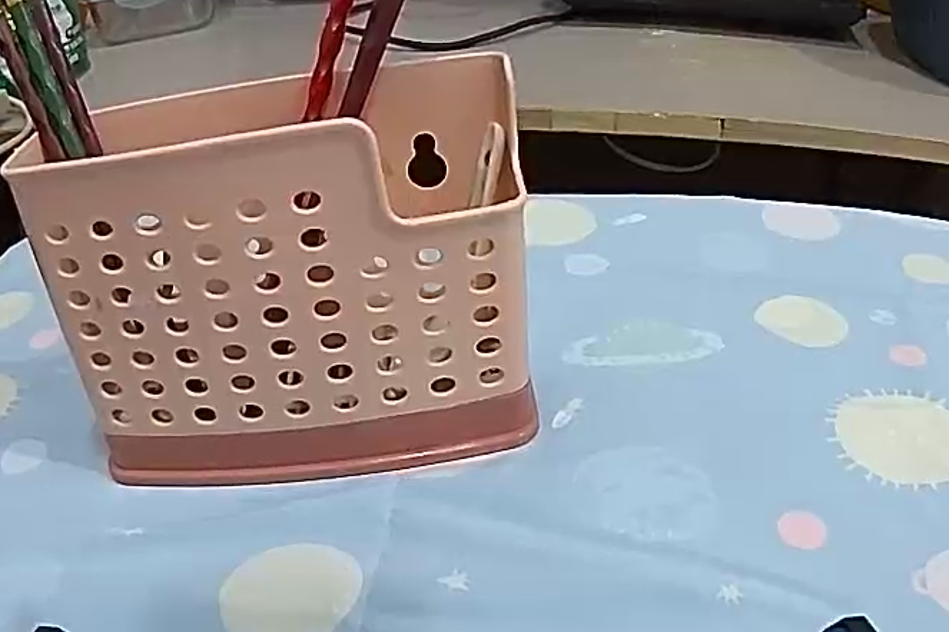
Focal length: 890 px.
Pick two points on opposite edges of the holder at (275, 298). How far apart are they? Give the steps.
Actual span ≈ 16.0 cm
Opposite edges: (252, 83), (301, 479)
Span in pixels = √((301 − 252)² + (479 − 83)²) = 399 px
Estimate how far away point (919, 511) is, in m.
0.311
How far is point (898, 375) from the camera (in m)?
0.378
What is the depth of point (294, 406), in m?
0.344
